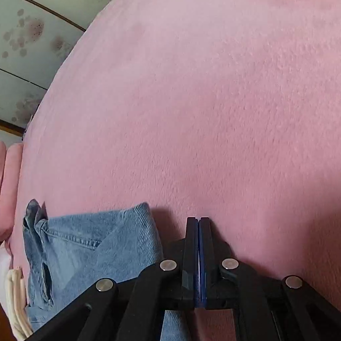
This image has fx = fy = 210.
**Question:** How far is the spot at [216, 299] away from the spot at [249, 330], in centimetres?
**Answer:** 2.0 centimetres

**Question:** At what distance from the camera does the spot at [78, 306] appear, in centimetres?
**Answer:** About 5.4 centimetres.

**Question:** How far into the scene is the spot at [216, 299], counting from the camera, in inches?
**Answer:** It's roughly 2.4 inches from the lens.

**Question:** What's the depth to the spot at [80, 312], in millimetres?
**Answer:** Depth: 53 millimetres.

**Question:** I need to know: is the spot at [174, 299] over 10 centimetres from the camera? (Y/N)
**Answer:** N

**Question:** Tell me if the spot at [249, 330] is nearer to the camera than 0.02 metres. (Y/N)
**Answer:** N

